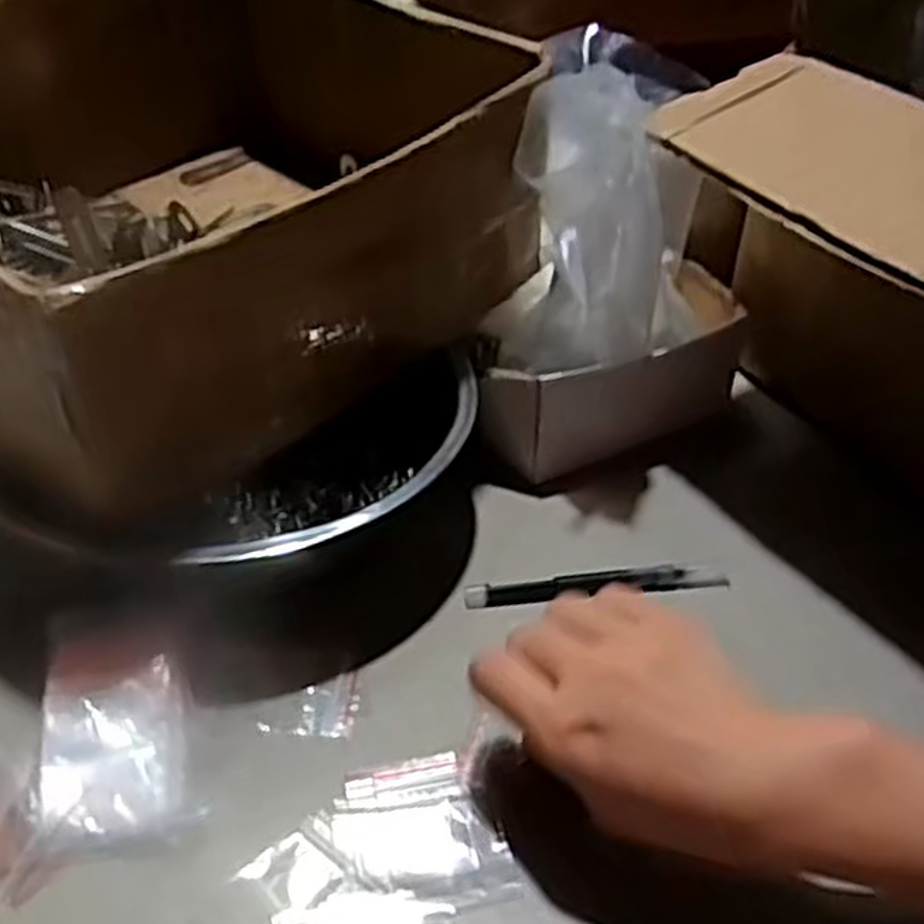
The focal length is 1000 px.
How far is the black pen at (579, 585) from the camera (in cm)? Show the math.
Opposite edges: (463, 597), (720, 573)
Actual size parallel to the image plane ≈ 13.4 cm
Size in pixels = √((720 − 463)² + (597 − 573)²) = 258 px
Depth = focal length × actual size / size in pixels = 1000 × 13.4 / 258 = 51.9 cm
